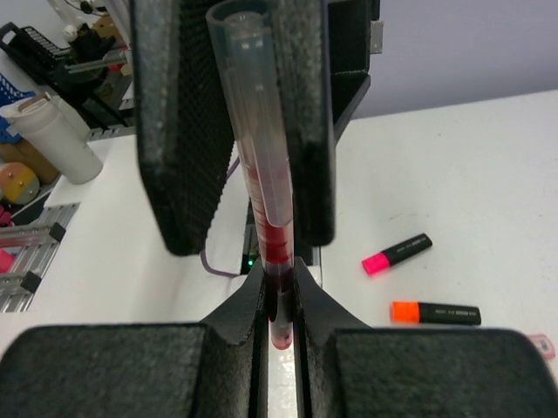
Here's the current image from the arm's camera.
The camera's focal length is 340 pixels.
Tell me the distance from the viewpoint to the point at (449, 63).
Approximately 66cm.
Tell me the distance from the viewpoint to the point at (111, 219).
Approximately 67cm.
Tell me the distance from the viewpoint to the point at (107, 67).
Approximately 129cm.
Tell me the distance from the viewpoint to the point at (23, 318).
Approximately 57cm.
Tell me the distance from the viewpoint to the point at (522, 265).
Approximately 46cm.
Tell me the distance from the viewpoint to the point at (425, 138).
Approximately 64cm.
